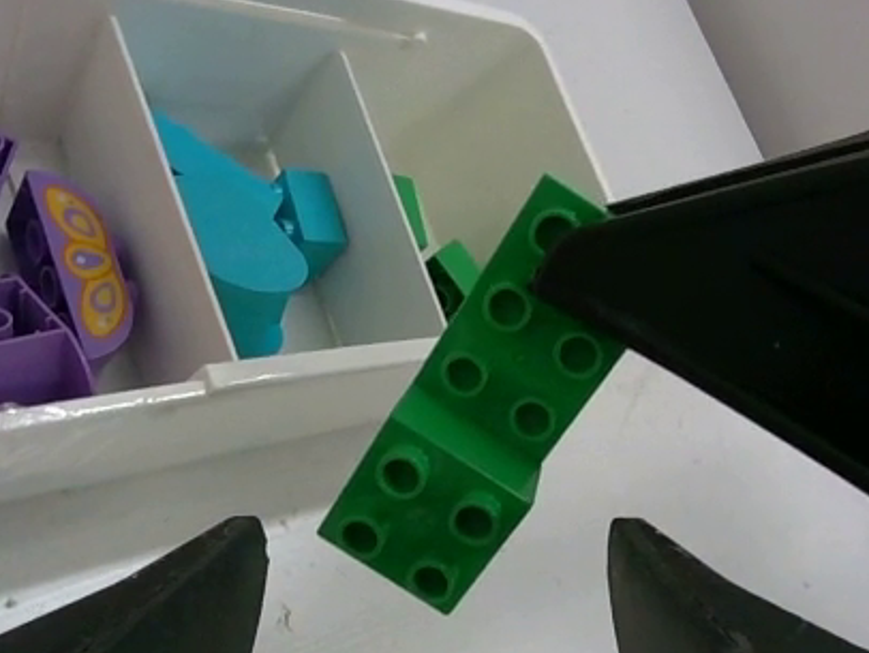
<question>Seen from the camera, does the white container tray seen at [73, 31] appear closer or farther than the green two-by-two lego seen at [439, 491]?
[1] closer [2] farther</question>
<answer>2</answer>
<question>Looking from the green two-by-two lego seen at [439, 491] in the image, is the white container tray seen at [73, 31] up or down?
[1] up [2] down</question>
<answer>1</answer>
<question>Horizontal direction for moving the white container tray seen at [73, 31] to the green two-by-two lego seen at [439, 491]? (left/right)
[1] left [2] right</question>
<answer>2</answer>
